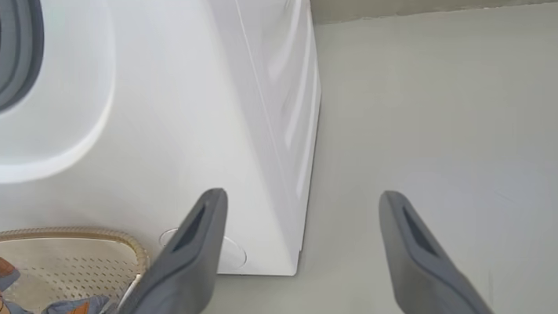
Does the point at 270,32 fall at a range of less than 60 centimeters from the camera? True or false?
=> True.
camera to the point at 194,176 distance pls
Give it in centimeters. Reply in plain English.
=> The camera sees the point at 194,176 at a depth of 36.7 centimeters.
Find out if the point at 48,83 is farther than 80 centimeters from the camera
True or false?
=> False.
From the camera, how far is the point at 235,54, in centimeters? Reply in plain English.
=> The distance from the camera to the point at 235,54 is 28.4 centimeters.
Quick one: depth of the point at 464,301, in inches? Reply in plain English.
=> The point at 464,301 has a depth from the camera of 2.9 inches.
